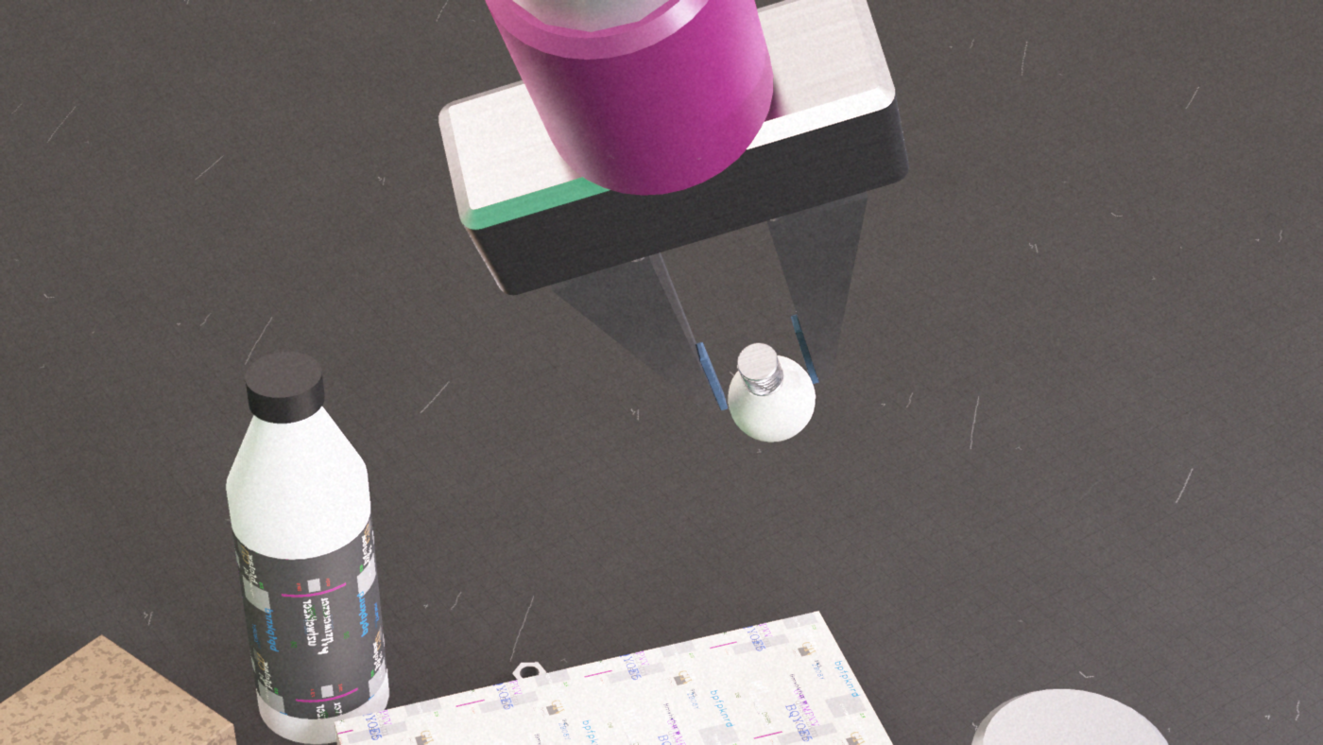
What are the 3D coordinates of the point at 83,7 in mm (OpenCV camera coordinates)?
(-379, -239, 1528)

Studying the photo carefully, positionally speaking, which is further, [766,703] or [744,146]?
[766,703]

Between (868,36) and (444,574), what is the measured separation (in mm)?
610

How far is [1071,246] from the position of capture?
1.302 meters

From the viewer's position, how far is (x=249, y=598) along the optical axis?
0.962 metres

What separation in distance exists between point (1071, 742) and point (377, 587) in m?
0.304

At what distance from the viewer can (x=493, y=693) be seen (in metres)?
0.988

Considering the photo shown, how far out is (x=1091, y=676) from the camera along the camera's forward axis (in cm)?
103.1

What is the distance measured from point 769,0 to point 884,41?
9.0 centimetres

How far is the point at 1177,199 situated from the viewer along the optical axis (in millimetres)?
1340

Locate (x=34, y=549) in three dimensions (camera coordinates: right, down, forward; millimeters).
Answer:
(-296, 84, 1100)

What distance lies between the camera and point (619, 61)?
0.457 meters

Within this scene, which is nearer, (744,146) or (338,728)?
(744,146)

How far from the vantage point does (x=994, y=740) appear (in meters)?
0.849

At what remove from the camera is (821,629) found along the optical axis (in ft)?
3.343

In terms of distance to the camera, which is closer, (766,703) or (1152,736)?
(1152,736)

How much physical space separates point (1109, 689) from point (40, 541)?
1.646 ft

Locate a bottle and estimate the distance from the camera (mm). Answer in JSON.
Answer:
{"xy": [305, 557], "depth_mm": 935}
